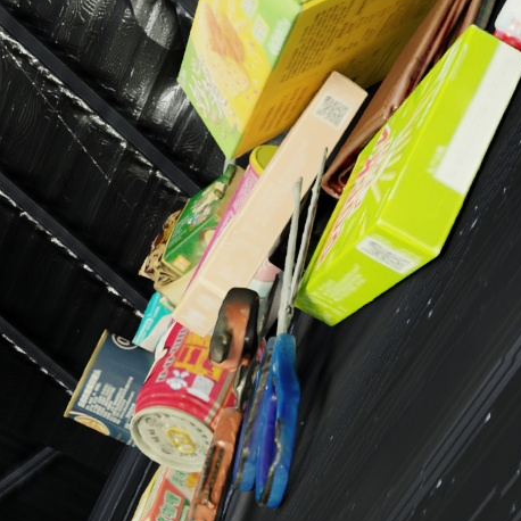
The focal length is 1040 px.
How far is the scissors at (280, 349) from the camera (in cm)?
46.2
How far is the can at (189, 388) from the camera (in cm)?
67.5
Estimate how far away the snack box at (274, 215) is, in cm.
61.5
